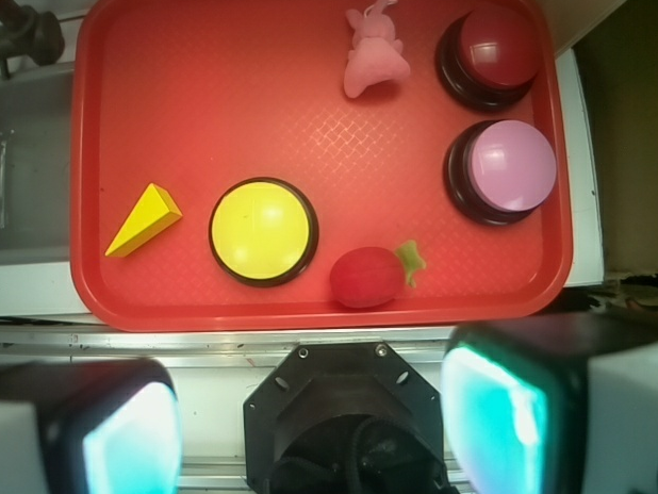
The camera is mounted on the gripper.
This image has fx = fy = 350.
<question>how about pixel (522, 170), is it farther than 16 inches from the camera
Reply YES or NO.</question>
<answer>NO.</answer>
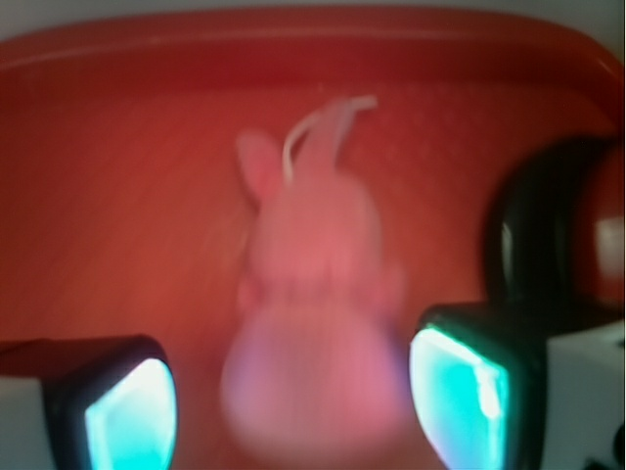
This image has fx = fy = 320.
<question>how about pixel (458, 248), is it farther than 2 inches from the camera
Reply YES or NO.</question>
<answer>YES.</answer>
